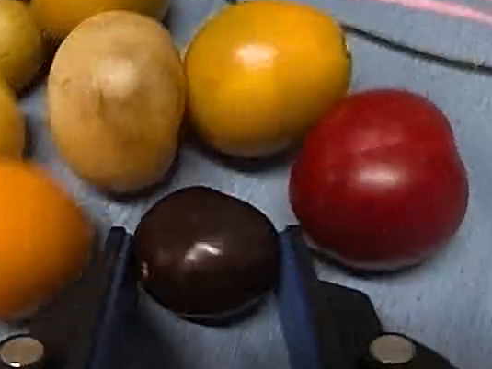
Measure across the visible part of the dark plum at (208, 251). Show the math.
Physical size ≈ 2.7 cm
Endpoints: (181, 317), (231, 196)
Apparent size = √((231 - 181)² + (317 - 196)²) = 131 px
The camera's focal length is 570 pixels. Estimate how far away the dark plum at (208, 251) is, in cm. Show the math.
Distance = focal length × physical size / apparent size = 570 × 2.7 / 131 = 11.7 cm
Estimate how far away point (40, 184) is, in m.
0.111
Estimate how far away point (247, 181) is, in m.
0.141
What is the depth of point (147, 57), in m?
0.120
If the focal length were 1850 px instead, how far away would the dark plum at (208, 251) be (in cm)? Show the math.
Distance = focal length × physical size / apparent size = 1850 × 2.7 / 131 = 38.1 cm
